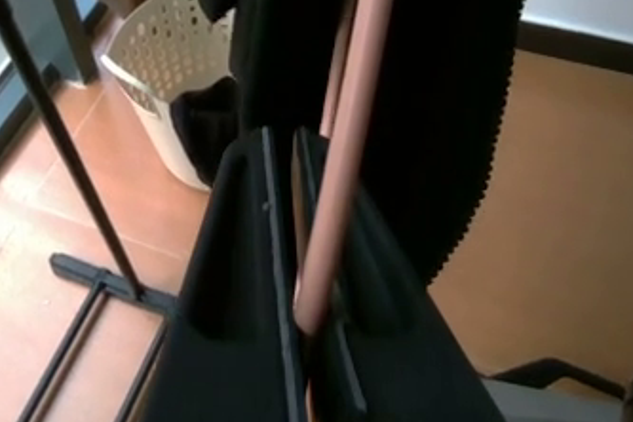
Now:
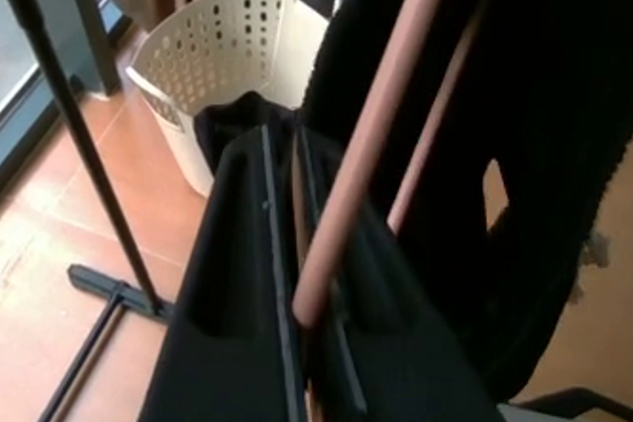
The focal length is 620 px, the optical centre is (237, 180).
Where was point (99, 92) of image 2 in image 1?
[76, 80]
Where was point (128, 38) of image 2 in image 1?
[103, 26]
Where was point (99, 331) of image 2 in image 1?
[83, 319]
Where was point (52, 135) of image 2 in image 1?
[30, 125]
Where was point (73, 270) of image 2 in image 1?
[55, 259]
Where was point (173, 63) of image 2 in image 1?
[149, 50]
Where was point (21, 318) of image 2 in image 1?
[5, 307]
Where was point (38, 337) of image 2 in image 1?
[23, 325]
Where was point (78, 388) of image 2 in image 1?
[64, 375]
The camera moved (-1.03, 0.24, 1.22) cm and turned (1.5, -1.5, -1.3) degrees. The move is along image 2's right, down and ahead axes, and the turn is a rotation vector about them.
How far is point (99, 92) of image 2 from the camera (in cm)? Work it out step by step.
Same point in image 1: (76, 80)
Lens distortion: small
With the camera's turn undone = (76, 80) rotated by (-1.5, 1.5, 1.3) degrees = (96, 94)
Parallax in x = 96 - 99 = -3 px, too small to triangulate
Depth ≈ 151.9 cm
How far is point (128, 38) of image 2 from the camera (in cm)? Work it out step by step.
Same point in image 1: (103, 26)
Lens distortion: small
With the camera's turn undone = (103, 26) rotated by (-1.5, 1.5, 1.3) degrees = (124, 41)
Parallax in x = 124 - 128 = -4 px, too small to triangulate
Depth ≈ 160.0 cm
